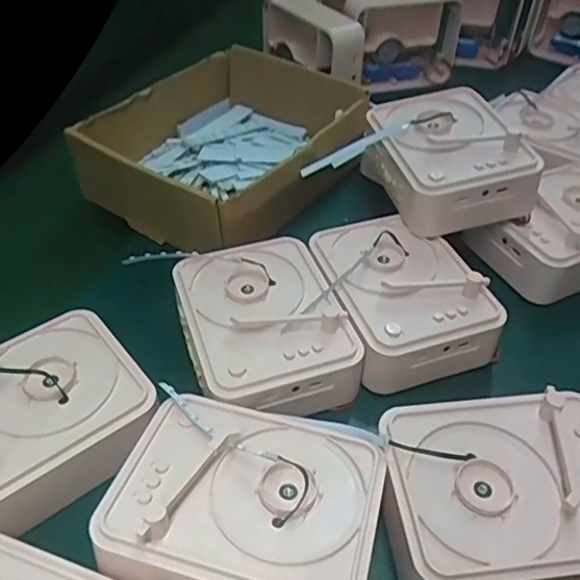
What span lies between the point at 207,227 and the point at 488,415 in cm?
23.2

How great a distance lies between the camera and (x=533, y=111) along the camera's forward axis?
22.23 inches

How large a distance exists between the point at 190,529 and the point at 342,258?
0.210 meters

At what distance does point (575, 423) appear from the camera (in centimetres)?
31.8

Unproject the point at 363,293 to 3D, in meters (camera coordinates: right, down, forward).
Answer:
(0.048, 0.002, 0.385)

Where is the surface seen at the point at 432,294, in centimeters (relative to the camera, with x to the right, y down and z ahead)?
(9.2, 0.3, 38.0)

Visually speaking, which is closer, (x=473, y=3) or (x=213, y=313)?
(x=213, y=313)

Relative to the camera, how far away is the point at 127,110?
520mm

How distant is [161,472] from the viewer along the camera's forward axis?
0.290m

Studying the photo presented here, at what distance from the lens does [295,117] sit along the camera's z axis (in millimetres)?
589

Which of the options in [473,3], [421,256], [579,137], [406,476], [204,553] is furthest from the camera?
[473,3]

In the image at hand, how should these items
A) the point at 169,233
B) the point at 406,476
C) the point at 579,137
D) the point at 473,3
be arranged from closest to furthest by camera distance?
the point at 406,476, the point at 169,233, the point at 579,137, the point at 473,3

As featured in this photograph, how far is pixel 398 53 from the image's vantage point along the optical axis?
65.7 cm

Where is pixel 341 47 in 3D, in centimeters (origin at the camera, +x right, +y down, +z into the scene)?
(4.9, -23.1, 55.9)

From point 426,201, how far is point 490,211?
51 mm

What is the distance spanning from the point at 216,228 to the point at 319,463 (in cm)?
19.8

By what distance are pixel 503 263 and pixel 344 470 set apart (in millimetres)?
233

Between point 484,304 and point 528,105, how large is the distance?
0.284 meters

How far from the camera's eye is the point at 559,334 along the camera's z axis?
415 mm

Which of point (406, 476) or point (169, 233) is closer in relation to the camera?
point (406, 476)

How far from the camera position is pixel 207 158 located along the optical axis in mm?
549

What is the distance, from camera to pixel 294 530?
0.885 feet

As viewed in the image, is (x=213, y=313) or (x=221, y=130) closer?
(x=213, y=313)
